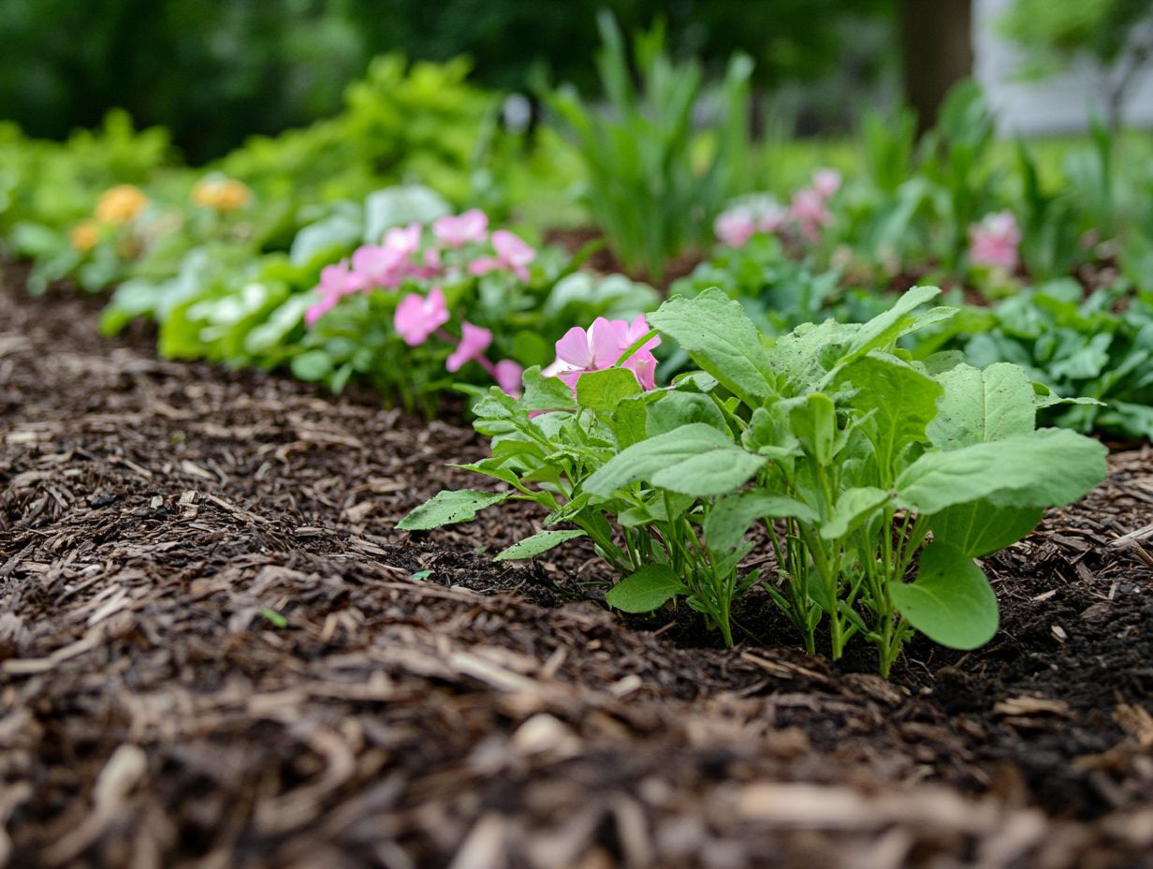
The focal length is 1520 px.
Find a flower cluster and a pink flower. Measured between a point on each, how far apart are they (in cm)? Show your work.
Flower cluster: at (427, 278), depth ≈ 103.7 cm
Pink flower: at (605, 351), depth ≈ 70.3 cm
Difference across the image ≈ 13.3 cm
Depth difference = 103.7 - 70.3 = 33.4 cm
Total distance = sqrt(difference across the image^2 + depth difference^2) = sqrt(13.3^2 + 33.4^2) = 36.0 cm
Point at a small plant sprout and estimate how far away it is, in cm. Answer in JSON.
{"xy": [785, 472], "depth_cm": 63.7}
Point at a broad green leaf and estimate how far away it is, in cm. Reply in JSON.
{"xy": [1005, 472], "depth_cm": 57.2}
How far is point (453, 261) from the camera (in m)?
1.07
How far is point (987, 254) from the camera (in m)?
1.32
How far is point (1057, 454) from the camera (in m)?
0.58
